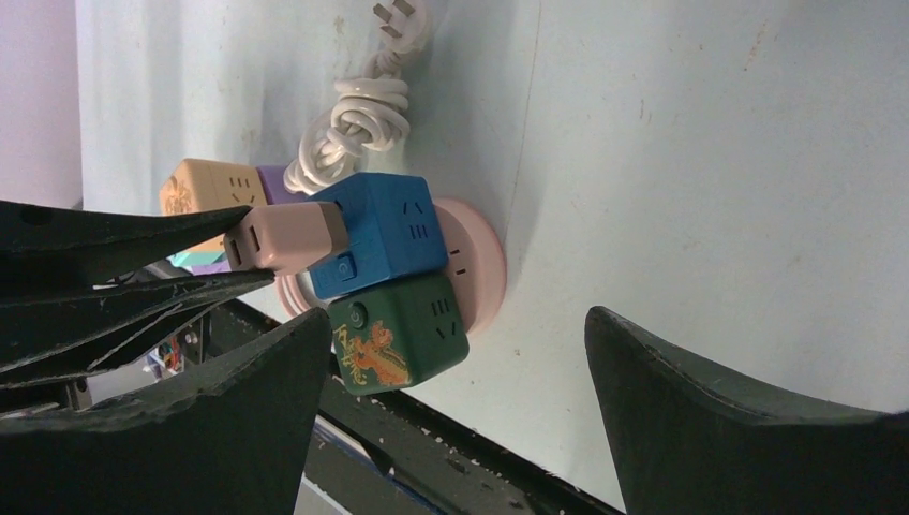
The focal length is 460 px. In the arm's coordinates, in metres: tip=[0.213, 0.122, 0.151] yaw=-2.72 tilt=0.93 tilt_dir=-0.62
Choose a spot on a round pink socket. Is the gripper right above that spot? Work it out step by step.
Round pink socket: at (475, 270)
Where the gripper would land: (600, 262)
Gap right in the image ≈ -0.067 m
Gap up in the image ≈ -0.006 m
Image right, in the arm's axes = (cos(yaw), sin(yaw)) = (cos(-2.72), sin(-2.72)) = (-0.912, -0.409)
Image up, in the arm's axes = (-sin(yaw), cos(yaw)) = (0.409, -0.912)
Move = gap right · image right + gap up · image up = -0.067 · (-0.912, -0.409) + (-0.006) · (0.409, -0.912) = (0.059, 0.033) m
New position = tip + move = (0.213, 0.122) + (0.059, 0.033) = (0.272, 0.155) m
Distance to move = √(0.059² + 0.033²) = 0.068 m
Lined up (within 0.02 m)? 0.068 ≥ 0.02, so no
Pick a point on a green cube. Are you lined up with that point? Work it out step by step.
Green cube: at (396, 321)
Where the gripper would land: (600, 262)
Gap right in the image ≈ -0.077 m
Gap up in the image ≈ -0.025 m
Image right, in the arm's axes = (cos(yaw), sin(yaw)) = (cos(-2.72), sin(-2.72)) = (-0.912, -0.409)
Image up, in the arm's axes = (-sin(yaw), cos(yaw)) = (0.409, -0.912)
Move = gap right · image right + gap up · image up = -0.077 · (-0.912, -0.409) + (-0.025) · (0.409, -0.912) = (0.060, 0.054) m
New position = tip + move = (0.213, 0.122) + (0.060, 0.054) = (0.273, 0.176) m
Distance to move = √(0.060² + 0.054²) = 0.081 m
Lined up (within 0.02 m)? 0.081 ≥ 0.02, so no
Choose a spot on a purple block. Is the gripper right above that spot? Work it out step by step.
Purple block: at (269, 185)
Where the gripper would land: (600, 262)
Gap right in the image ≈ -0.263 m
Gap up in the image ≈ 0.052 m
Image right, in the arm's axes = (cos(yaw), sin(yaw)) = (cos(-2.72), sin(-2.72)) = (-0.912, -0.409)
Image up, in the arm's axes = (-sin(yaw), cos(yaw)) = (0.409, -0.912)
Move = gap right · image right + gap up · image up = -0.263 · (-0.912, -0.409) + 0.052 · (0.409, -0.912) = (0.261, 0.060) m
New position = tip + move = (0.213, 0.122) + (0.261, 0.060) = (0.474, 0.182) m
Distance to move = √(0.261² + 0.060²) = 0.268 m
Lined up (within 0.02 m)? 0.268 ≥ 0.02, so no
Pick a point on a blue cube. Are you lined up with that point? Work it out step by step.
Blue cube: at (383, 201)
Where the gripper would land: (600, 262)
Gap right in the image ≈ -0.092 m
Gap up in the image ≈ 0.037 m
Image right, in the arm's axes = (cos(yaw), sin(yaw)) = (cos(-2.72), sin(-2.72)) = (-0.912, -0.409)
Image up, in the arm's axes = (-sin(yaw), cos(yaw)) = (0.409, -0.912)
Move = gap right · image right + gap up · image up = -0.092 · (-0.912, -0.409) + 0.037 · (0.409, -0.912) = (0.099, 0.004) m
New position = tip + move = (0.213, 0.122) + (0.099, 0.004) = (0.312, 0.126) m
Distance to move = √(0.099² + 0.004²) = 0.099 m
Lined up (within 0.02 m)? 0.099 ≥ 0.02, so no
